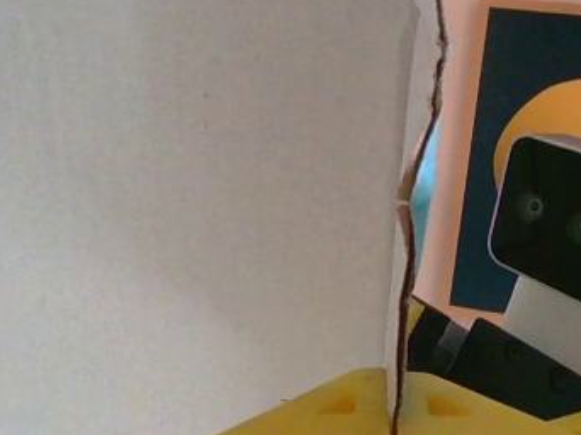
**Question:** What's the distance from my viewpoint to the surface at <544, 289>?
**Answer:** 7.7 in.

**Question:** For this image, determine the depth of the surface at <445, 104>.
**Answer:** 26.4 in.

**Question:** Which is at less depth: the surface at <474, 169> or the surface at <551, 325>?
**Answer:** The surface at <551, 325>.

**Question:** need distance the surface at <474, 169> to the surface at <445, 104>
**Answer:** 2.9 in.

**Question:** For the surface at <389, 383> and the surface at <546, 170>, which is farther from the camera?
**Answer:** The surface at <546, 170>.

**Question:** Compute the depth of the surface at <498, 383> in camera coordinates.
**Answer:** 7.7 in.

